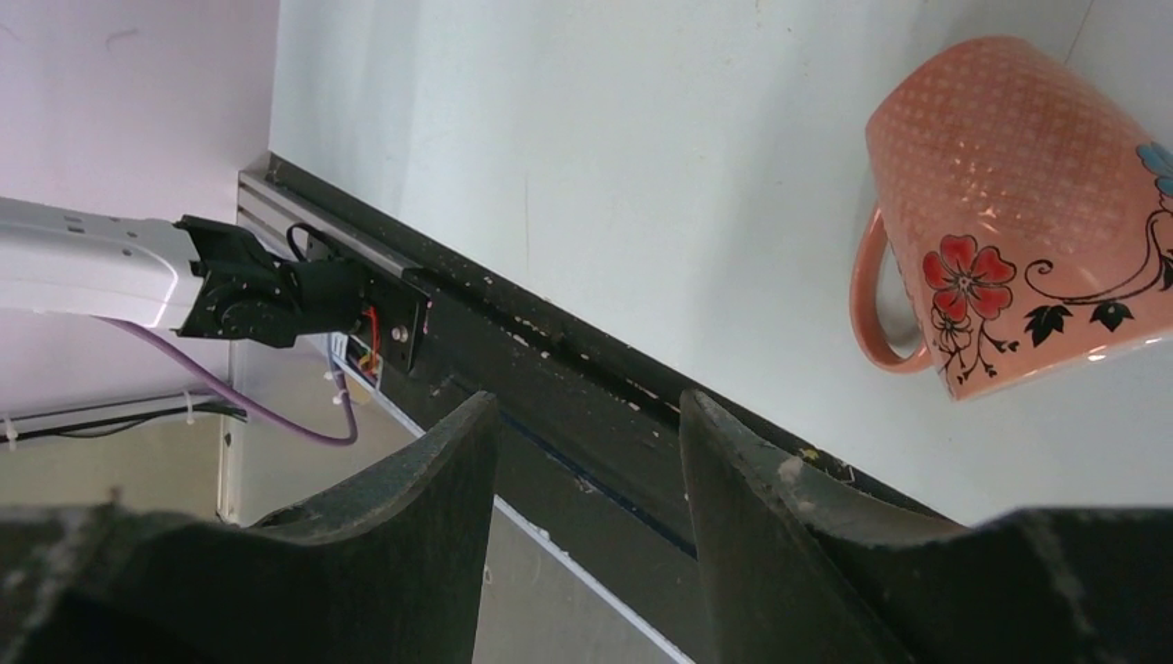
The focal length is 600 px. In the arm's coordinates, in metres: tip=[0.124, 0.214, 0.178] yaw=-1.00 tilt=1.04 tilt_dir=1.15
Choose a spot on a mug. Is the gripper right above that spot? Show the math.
Mug: pixel (1024, 215)
Where the gripper would land: (836, 351)
Offset right in the picture ≈ 0.077 m
Offset up in the picture ≈ 0.049 m
Picture right, in the arm's axes = (cos(yaw), sin(yaw)) = (cos(-1.00), sin(-1.00)) = (0.540, -0.841)
Picture up, in the arm's axes = (-sin(yaw), cos(yaw)) = (0.841, 0.540)
Move = offset right × picture right + offset up × picture up = 0.077 × (0.540, -0.841) + 0.049 × (0.841, 0.540) = (0.083, -0.038) m
New position = tip + move = (0.124, 0.214) + (0.083, -0.038) = (0.207, 0.176) m
Length of the move = √(0.083² + (-0.038)²) = 0.091 m
Lined up (within 0.02 m)? 0.091 ≥ 0.02, so no
